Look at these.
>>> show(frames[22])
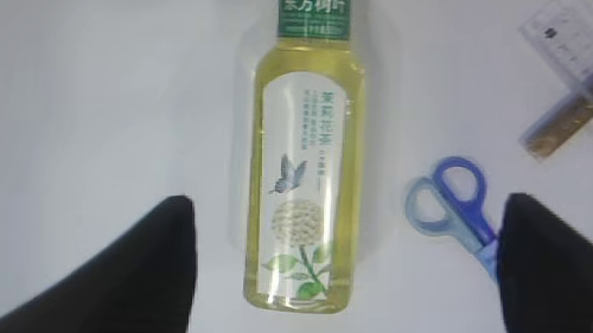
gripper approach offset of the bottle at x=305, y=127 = 17.1 cm.
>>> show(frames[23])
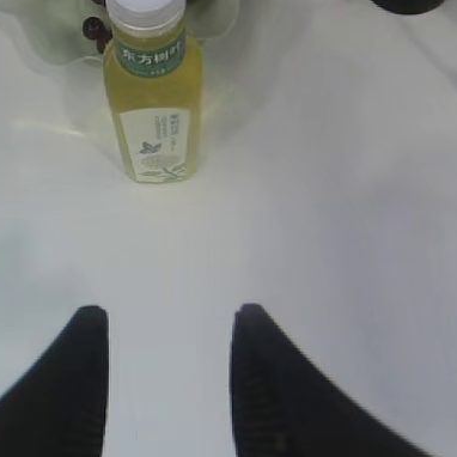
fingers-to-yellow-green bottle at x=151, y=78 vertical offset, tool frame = 1.2 cm up.
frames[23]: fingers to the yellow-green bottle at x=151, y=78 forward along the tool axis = 23.7 cm.
